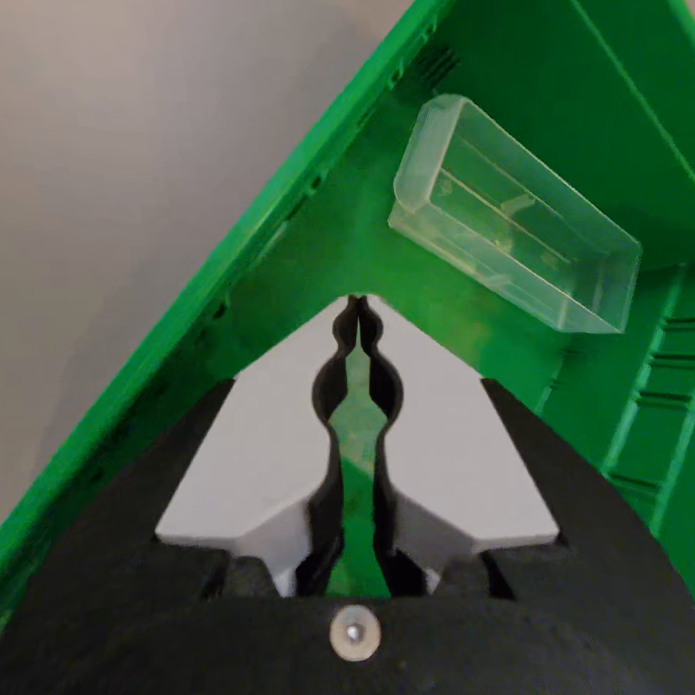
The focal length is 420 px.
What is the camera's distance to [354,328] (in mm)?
129

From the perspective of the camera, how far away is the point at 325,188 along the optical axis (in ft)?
0.663

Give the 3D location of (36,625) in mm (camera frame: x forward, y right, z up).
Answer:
(55, -39, -35)

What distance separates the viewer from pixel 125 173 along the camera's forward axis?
0.170 metres

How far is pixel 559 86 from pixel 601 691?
22.9 centimetres

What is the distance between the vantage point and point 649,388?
8.48 inches

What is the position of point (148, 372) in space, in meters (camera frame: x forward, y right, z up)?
(0.081, -0.037, -0.005)

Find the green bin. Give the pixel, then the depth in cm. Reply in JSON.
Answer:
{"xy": [593, 26], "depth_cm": 16.9}

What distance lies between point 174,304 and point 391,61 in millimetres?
81

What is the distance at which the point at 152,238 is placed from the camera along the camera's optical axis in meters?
0.174

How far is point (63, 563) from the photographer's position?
6.2 centimetres

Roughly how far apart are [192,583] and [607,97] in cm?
24.0

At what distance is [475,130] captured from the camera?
0.200 m

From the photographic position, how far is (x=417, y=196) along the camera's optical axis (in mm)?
179
